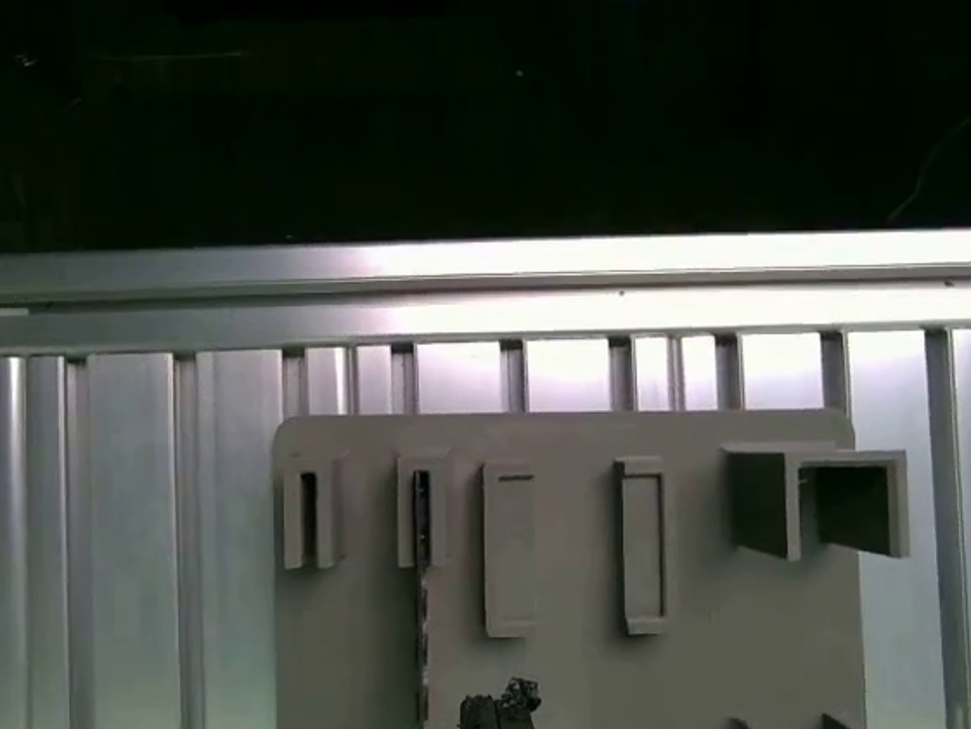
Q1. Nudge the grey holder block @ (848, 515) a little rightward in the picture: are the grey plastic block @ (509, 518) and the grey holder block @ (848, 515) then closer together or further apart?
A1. further apart

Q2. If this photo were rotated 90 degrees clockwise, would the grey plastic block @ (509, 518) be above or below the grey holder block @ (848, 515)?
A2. above

